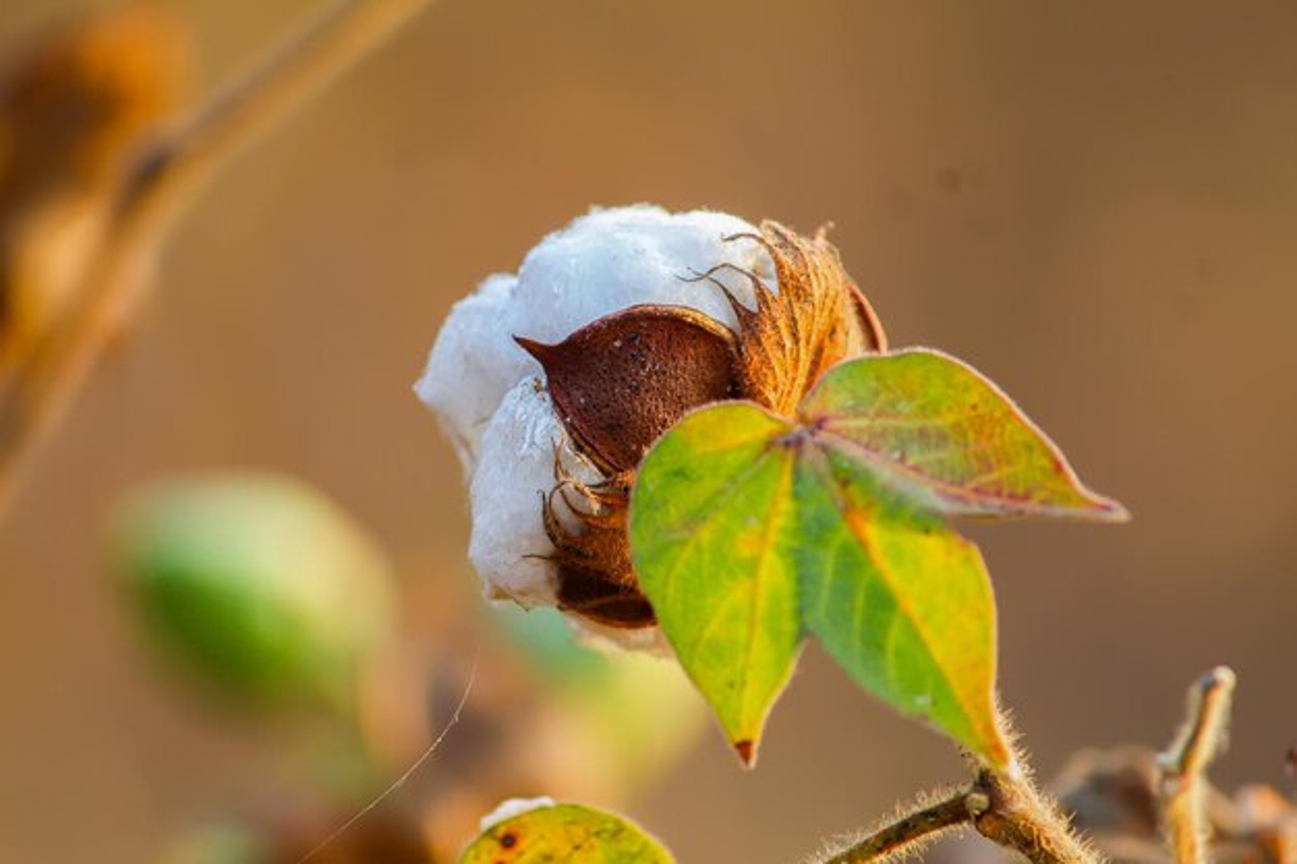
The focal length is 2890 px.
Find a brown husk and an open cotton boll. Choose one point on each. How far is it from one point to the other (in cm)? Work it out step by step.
Brown husk: pixel (682, 380), depth: about 30.8 cm
Open cotton boll: pixel (521, 400), depth: about 31.2 cm
Gap in the image plane: about 1.7 cm
Depth gap = 31.2 - 30.8 = 0.4 cm
Total distance = sqrt(gap in the image plane^2 + depth gap^2) = sqrt(1.7^2 + 0.4^2) = 1.7 cm
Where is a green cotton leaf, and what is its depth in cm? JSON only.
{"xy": [846, 541], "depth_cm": 28.8}
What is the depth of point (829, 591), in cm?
28.6
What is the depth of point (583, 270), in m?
0.310
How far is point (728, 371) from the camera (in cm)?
31.0
